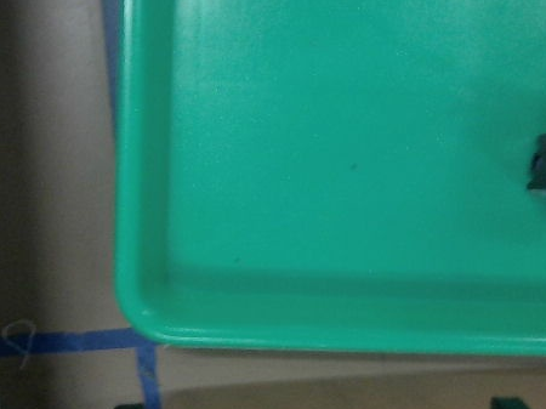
### Work out how far the surface at (340, 24) is from the surface at (51, 352). (in inches)
Approx. 8.5 inches.

### Tell me the distance between the surface at (103, 3) and the surface at (468, 327). (in inches)
Approx. 9.4 inches.

### Is the gap between the camera and the surface at (24, 368) smaller than 5 inches? (yes/no)
No.

### Roughly how far is the surface at (283, 120) from the surface at (60, 129) in the actual scene, in inches?
Approx. 4.3 inches.

### What's the distance to the surface at (340, 24) from the camera position, in inches?
Approx. 11.1 inches.

### So how far away from us is the surface at (283, 120) in this picture, in inches?
Approx. 11.1 inches.

